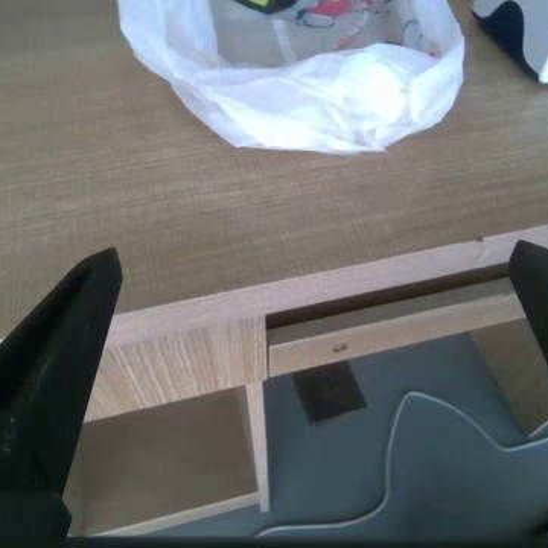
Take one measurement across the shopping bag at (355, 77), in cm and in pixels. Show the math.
Physical size ~ 18.1 cm
Opposite edges: (160, 77), (463, 77)
Size in pixels = 463 - 160 = 303 px
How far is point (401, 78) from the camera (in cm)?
26.5
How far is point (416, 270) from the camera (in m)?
0.279
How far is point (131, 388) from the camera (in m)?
0.348
